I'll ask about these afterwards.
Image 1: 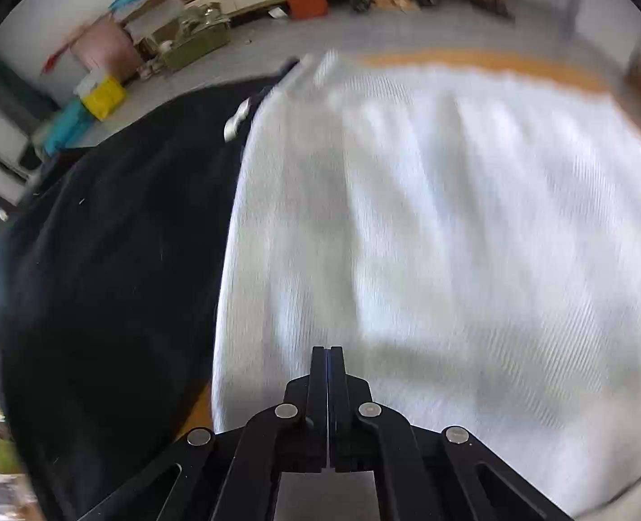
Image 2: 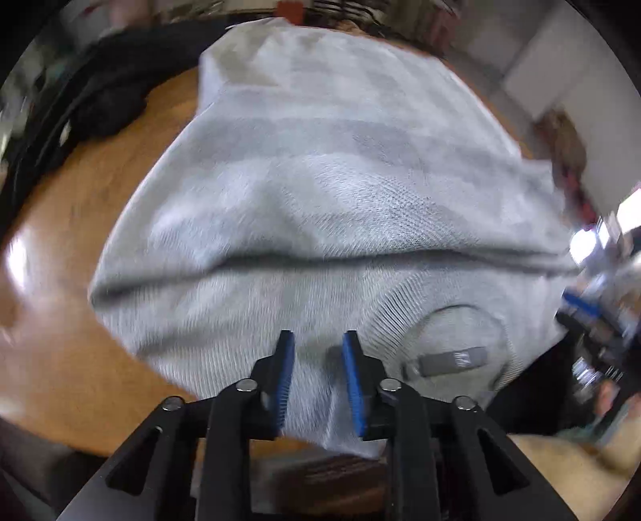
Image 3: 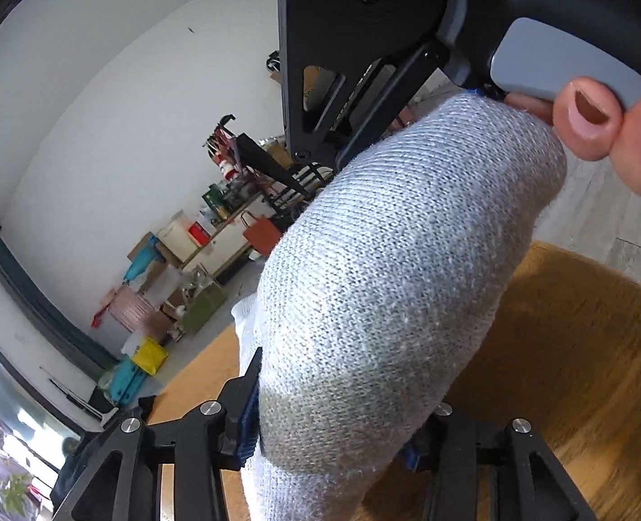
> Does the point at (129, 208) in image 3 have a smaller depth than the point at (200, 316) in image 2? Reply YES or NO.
NO
